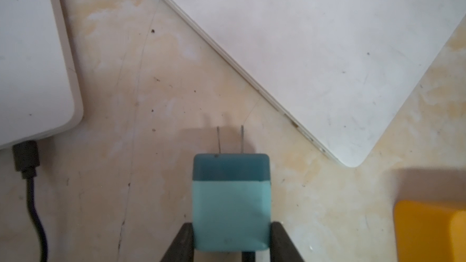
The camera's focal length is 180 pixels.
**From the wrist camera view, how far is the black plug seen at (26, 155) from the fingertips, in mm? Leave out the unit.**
121

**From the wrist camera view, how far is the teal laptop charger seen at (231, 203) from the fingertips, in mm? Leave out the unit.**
19

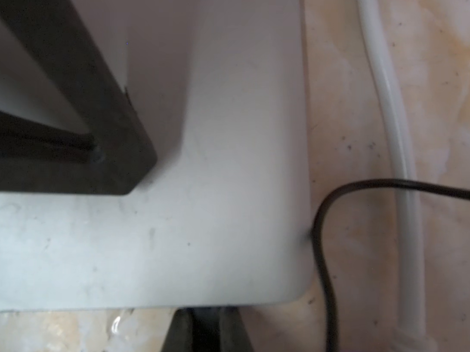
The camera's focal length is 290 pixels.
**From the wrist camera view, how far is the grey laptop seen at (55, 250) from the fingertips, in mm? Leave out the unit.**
54

